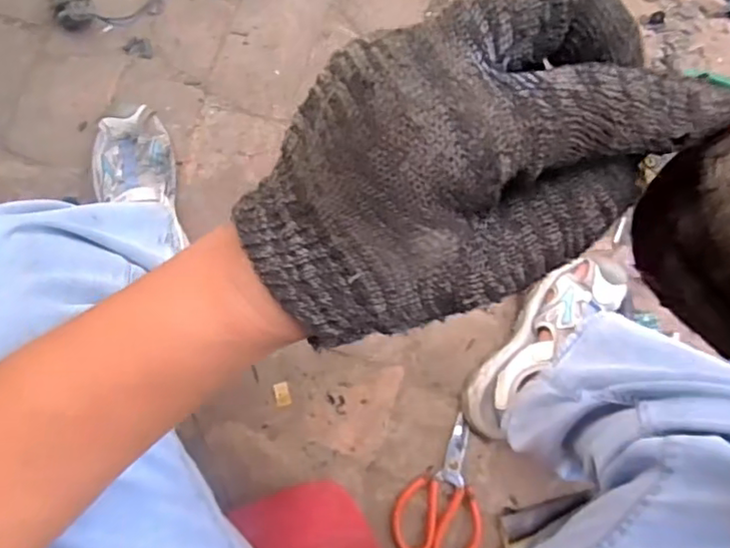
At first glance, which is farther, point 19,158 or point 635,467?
point 19,158

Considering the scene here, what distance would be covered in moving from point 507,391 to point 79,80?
0.684 metres

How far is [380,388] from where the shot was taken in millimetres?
792

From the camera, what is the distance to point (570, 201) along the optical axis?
0.568 feet

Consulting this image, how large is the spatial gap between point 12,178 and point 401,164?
77.4 cm

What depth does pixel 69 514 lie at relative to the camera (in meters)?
0.240

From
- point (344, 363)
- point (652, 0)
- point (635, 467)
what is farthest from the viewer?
point (652, 0)

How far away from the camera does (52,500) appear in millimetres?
222

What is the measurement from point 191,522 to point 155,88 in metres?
0.612

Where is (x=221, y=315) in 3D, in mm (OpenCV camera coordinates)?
(-47, 13, 193)

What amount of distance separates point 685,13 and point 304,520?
0.851 m

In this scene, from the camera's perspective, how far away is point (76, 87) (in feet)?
2.513

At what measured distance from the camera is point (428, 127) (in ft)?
0.483

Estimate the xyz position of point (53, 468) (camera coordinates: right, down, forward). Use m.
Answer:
(-0.114, 0.071, 0.213)

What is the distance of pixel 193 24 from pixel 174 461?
2.100 feet

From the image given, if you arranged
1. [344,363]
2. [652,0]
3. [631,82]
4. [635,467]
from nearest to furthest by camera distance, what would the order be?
[631,82] → [635,467] → [344,363] → [652,0]

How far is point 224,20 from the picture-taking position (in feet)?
2.670

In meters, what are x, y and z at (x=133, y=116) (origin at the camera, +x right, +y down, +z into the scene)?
(-0.296, -0.201, 0.729)

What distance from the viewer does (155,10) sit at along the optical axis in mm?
785

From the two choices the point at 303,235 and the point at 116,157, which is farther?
the point at 116,157

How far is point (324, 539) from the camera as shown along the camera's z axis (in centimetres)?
56.3

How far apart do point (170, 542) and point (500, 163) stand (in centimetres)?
33.1

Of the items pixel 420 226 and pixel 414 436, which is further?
pixel 414 436
